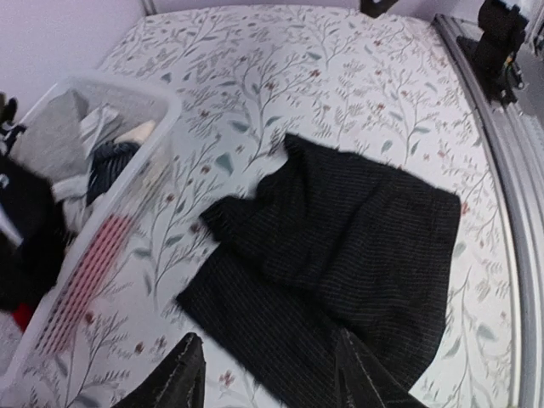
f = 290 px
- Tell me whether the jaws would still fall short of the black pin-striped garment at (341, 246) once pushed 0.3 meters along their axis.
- No
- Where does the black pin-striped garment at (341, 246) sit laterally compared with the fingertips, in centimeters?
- It comes to 6.8 centimeters to the right.
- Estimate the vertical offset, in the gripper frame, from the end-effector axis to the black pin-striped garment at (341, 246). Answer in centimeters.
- Move the gripper 6.9 centimeters down.
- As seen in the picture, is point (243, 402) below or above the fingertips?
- In the picture, point (243, 402) is below the fingertips.
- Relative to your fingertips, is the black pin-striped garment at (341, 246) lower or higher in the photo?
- The black pin-striped garment at (341, 246) is higher in the photo.
